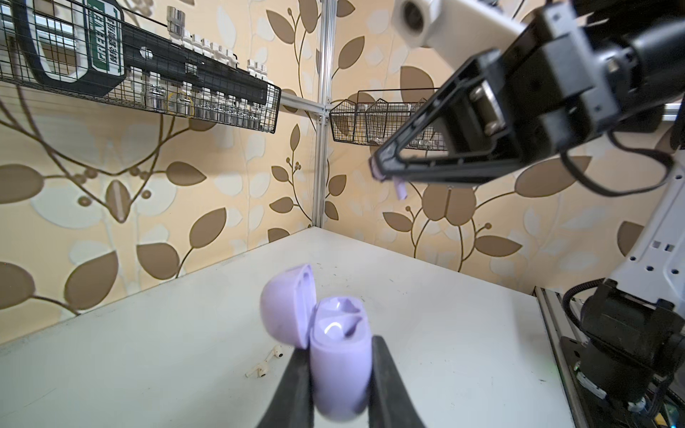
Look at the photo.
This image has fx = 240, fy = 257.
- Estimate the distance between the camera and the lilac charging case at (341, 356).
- 69 mm or so.
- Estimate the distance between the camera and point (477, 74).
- 139 mm or so.
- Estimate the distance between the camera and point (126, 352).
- 350 mm or so.
